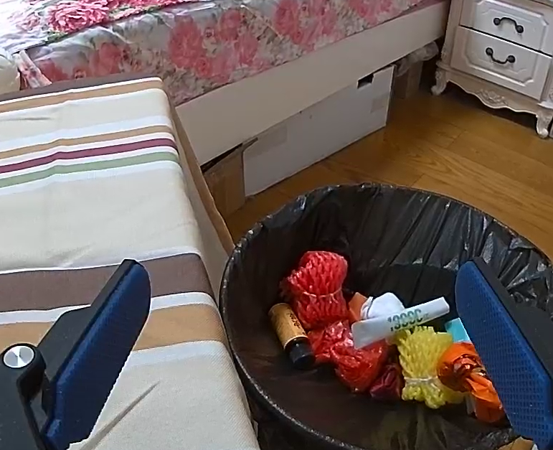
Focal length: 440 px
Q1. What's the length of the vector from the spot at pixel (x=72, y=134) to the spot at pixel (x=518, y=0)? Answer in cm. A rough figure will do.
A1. Approximately 158 centimeters

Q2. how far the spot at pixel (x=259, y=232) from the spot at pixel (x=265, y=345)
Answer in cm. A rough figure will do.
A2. Approximately 9 centimeters

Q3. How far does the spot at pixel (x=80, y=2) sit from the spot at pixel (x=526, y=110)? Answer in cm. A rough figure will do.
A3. Approximately 157 centimeters

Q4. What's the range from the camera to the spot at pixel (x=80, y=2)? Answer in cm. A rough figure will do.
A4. Approximately 64 centimeters

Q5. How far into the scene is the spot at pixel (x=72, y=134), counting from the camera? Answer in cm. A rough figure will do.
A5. Approximately 35 centimeters

